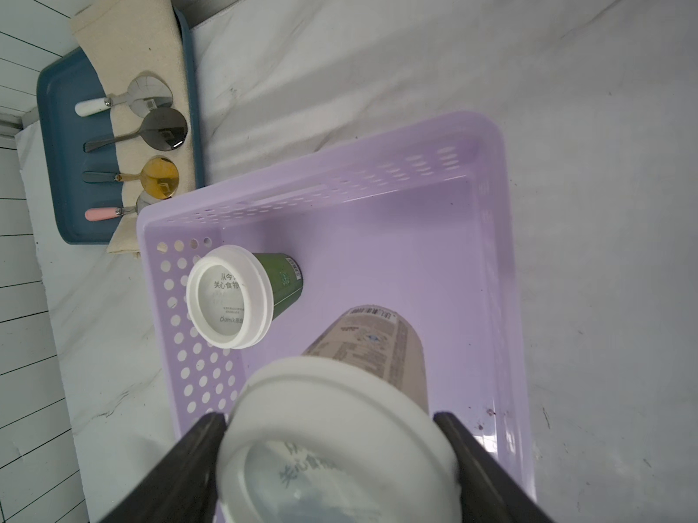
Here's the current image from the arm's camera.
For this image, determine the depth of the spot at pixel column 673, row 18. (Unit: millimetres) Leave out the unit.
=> 161
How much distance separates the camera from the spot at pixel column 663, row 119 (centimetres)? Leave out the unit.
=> 16.7
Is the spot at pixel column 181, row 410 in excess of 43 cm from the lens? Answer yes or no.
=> No
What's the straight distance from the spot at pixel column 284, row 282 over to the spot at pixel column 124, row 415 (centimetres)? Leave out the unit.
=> 40.4
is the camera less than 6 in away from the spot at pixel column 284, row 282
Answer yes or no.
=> No
